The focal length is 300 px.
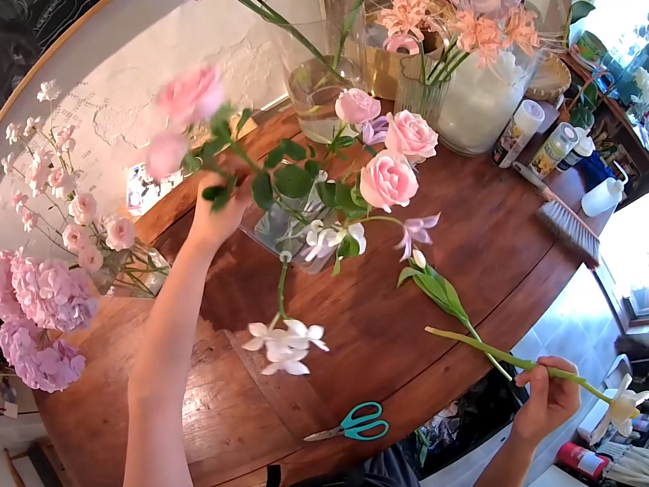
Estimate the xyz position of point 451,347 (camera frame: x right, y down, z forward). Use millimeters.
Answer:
(283, 233, 590)

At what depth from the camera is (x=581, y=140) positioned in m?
0.523

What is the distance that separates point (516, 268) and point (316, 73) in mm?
740

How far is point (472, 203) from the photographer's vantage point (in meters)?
0.678

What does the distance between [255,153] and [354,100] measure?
0.540 meters

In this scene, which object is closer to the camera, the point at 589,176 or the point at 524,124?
the point at 524,124

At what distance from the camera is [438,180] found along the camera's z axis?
69.4cm

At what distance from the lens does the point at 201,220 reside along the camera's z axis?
1.059 feet

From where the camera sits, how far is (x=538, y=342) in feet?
3.860

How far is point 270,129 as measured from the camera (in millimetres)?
817

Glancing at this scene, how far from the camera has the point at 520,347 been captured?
4.036ft

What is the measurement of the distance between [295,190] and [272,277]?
16.90 inches

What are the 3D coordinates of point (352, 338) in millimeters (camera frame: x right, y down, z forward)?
(62, 210, 628)

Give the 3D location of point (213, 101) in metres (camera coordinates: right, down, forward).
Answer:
(-0.083, -0.106, 0.191)

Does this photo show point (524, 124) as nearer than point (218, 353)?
Yes

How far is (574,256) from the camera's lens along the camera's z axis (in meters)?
0.579

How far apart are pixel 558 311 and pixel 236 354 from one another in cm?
156.2

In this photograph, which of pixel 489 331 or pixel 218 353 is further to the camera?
pixel 218 353

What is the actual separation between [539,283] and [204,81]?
780 mm

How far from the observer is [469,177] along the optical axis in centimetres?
68.9

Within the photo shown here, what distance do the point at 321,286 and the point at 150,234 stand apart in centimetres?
55.3
